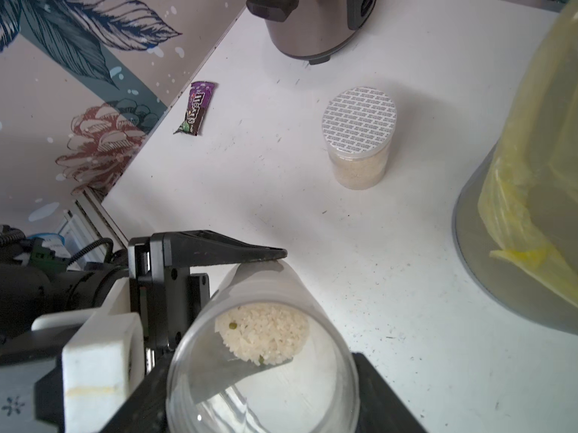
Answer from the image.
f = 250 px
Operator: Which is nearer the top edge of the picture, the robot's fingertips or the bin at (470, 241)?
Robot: the bin at (470, 241)
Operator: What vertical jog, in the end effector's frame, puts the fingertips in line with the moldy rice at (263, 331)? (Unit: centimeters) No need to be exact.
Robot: down 4 cm
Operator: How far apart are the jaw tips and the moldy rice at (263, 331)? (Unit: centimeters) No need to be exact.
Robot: ~6 cm
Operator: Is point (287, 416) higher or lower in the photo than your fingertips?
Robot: lower
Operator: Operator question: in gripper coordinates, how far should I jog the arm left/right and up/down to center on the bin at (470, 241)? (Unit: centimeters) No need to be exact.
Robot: right 24 cm, then down 6 cm
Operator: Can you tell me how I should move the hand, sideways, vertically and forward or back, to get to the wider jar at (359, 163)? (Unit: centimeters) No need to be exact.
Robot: right 12 cm, then up 1 cm, then forward 25 cm
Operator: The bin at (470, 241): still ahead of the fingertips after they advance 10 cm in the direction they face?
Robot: yes
